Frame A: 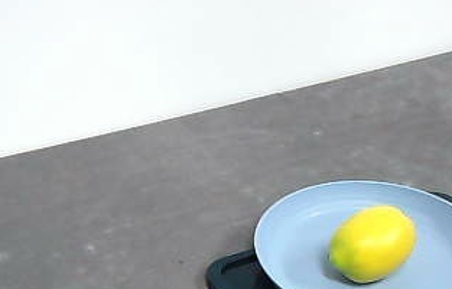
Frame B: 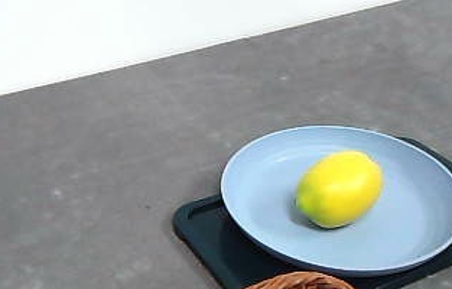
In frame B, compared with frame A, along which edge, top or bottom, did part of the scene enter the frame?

bottom

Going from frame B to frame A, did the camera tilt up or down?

up

